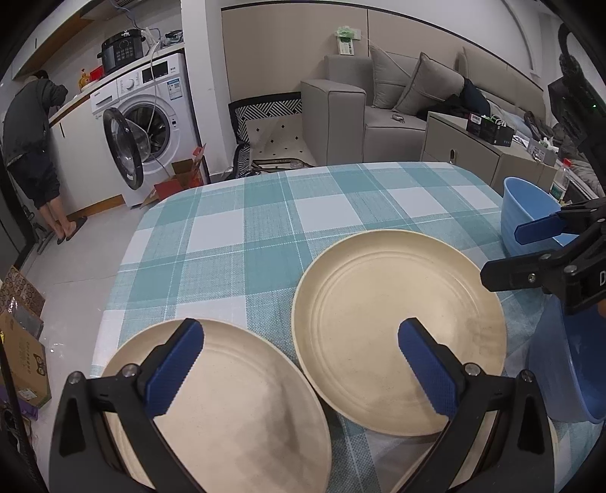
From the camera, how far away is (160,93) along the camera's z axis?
804 millimetres

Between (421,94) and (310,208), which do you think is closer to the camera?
(310,208)

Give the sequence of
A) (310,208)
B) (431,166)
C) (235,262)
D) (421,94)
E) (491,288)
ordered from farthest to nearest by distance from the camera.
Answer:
(421,94)
(431,166)
(310,208)
(235,262)
(491,288)

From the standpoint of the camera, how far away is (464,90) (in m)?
0.949

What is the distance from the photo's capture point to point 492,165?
0.508 metres

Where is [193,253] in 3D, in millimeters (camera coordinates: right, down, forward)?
(-133, 2, 266)

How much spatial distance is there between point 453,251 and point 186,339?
248 mm

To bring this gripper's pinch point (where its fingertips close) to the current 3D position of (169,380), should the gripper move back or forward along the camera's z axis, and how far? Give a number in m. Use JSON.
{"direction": "back", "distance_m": 0.062}

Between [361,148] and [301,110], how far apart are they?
782mm

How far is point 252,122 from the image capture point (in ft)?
4.975

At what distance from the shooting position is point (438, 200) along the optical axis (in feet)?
1.072

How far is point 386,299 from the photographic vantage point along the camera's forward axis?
209 millimetres

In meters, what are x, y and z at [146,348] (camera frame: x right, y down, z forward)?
(-0.137, 0.085, 0.158)

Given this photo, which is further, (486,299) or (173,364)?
(486,299)

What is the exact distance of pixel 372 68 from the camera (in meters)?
1.142

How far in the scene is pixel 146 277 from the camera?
239 mm

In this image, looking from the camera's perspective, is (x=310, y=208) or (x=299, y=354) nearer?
(x=299, y=354)

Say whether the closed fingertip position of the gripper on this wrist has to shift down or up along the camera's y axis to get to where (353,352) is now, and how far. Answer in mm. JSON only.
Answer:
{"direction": "down", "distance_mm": 47}

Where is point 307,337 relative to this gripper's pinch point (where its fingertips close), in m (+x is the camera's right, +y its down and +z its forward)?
(0.005, 0.033, 0.044)

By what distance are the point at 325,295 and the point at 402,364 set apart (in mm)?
94

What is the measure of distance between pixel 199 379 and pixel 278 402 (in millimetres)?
67

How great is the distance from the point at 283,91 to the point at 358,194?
5.007 ft

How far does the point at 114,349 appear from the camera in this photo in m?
0.169

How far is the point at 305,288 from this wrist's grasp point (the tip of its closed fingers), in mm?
65

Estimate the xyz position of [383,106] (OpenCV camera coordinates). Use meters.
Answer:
(0.548, -0.964, 1.260)

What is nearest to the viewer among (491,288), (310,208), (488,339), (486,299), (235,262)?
(491,288)

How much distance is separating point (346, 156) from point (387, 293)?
1.000 metres
